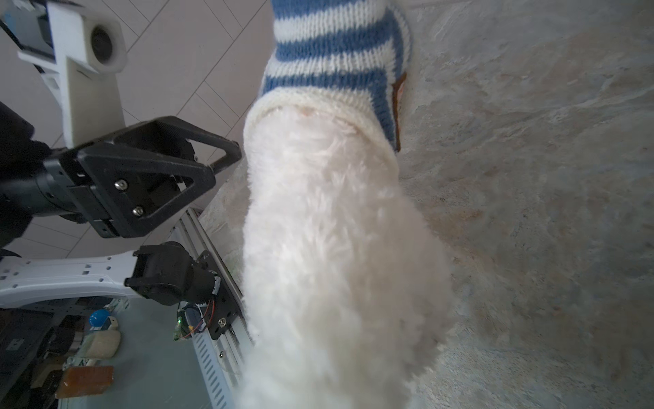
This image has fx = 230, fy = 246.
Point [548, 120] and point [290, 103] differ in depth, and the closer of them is point [290, 103].
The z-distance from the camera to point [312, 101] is one hundred two millimetres.
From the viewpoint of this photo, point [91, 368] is five hundred eleven millimetres away.
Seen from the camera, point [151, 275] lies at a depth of three hundred sixty-one millimetres.
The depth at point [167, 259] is three hundred eighty-three millimetres.
